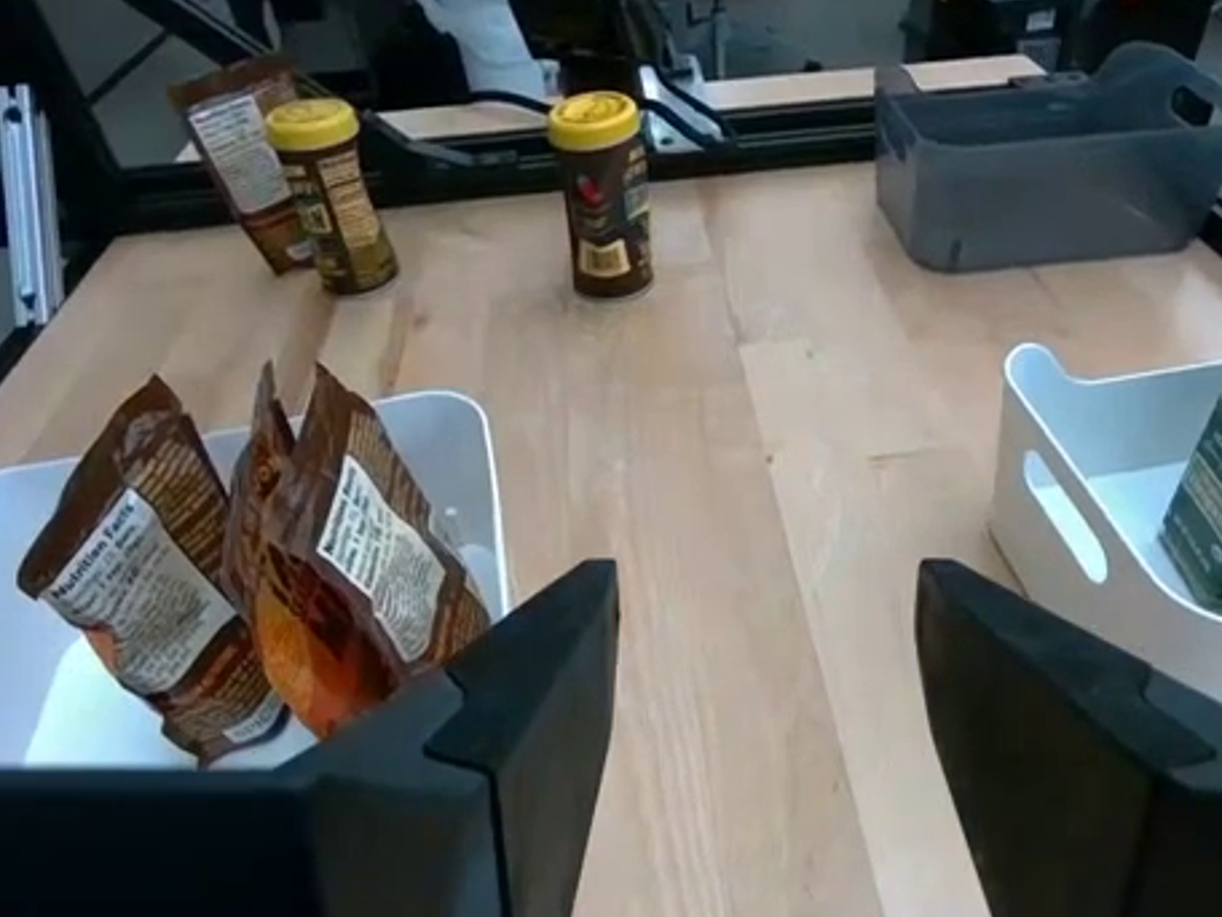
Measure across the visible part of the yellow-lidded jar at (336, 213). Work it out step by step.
Physical size ≈ 11.0 cm
Opposite edges: (305, 101), (358, 292)
Size in pixels = √((358 - 305)² + (292 - 101)²) = 198 px
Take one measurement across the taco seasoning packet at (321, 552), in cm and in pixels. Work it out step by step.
Physical size ≈ 6.0 cm
Opposite edges: (259, 590), (422, 493)
Size in pixels = √((422 - 259)² + (590 - 493)²) = 190 px
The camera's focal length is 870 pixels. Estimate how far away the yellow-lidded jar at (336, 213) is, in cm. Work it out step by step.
Depth = focal length · physical size / size in pixels = 870 · 11.0 / 198 = 48.3 cm
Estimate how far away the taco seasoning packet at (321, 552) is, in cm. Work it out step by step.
Depth = focal length · physical size / size in pixels = 870 · 6.0 / 190 = 27.5 cm
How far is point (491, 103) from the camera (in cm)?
75.2
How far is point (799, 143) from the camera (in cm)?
63.1
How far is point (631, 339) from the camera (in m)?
0.489
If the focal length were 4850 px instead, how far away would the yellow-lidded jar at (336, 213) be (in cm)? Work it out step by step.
Depth = focal length · physical size / size in pixels = 4850 · 11.0 / 198 = 269.4 cm
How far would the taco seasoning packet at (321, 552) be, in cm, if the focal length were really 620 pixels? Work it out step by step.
Depth = focal length · physical size / size in pixels = 620 · 6.0 / 190 = 19.6 cm
